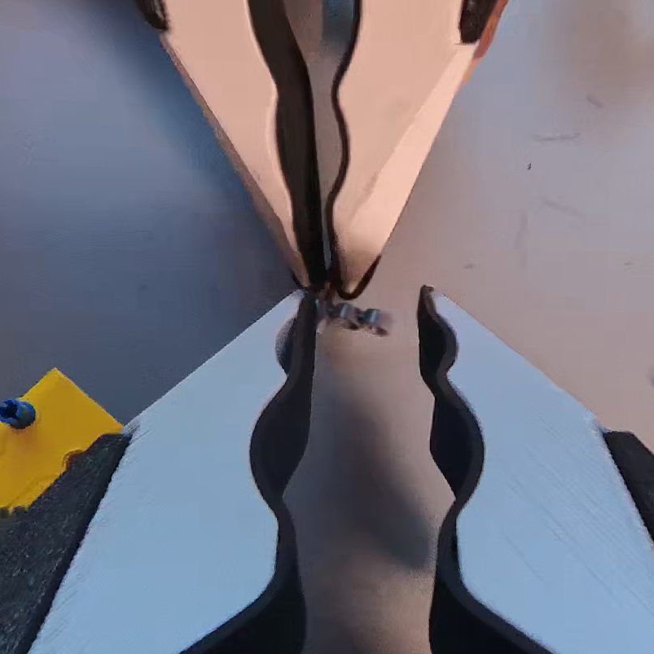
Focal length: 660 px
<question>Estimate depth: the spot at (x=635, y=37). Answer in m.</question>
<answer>Around 0.205 m</answer>
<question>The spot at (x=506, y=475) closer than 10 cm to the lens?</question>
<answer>Yes</answer>
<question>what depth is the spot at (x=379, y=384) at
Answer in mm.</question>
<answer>Around 166 mm</answer>
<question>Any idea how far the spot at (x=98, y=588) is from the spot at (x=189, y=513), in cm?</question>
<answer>Around 1.3 cm</answer>
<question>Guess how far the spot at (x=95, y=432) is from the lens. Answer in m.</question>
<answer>Around 0.148 m</answer>
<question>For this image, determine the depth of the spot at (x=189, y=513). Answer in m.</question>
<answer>Around 0.081 m</answer>
